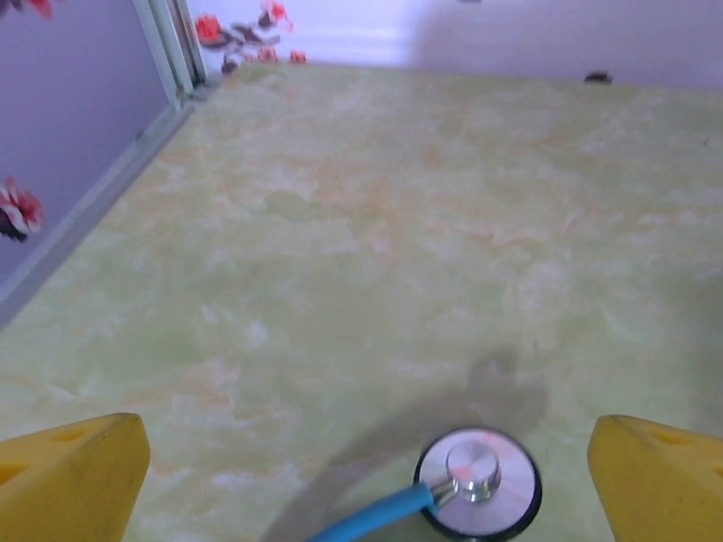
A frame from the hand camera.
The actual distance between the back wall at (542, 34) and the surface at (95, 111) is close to 392 millimeters.
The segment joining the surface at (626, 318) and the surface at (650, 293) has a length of 25 millimeters.
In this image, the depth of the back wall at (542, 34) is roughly 389 millimeters.
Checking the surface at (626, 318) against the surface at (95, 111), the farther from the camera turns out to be the surface at (95, 111).
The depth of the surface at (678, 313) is 224 millimeters.
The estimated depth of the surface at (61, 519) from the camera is 68 millimeters.
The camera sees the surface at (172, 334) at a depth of 224 millimeters.
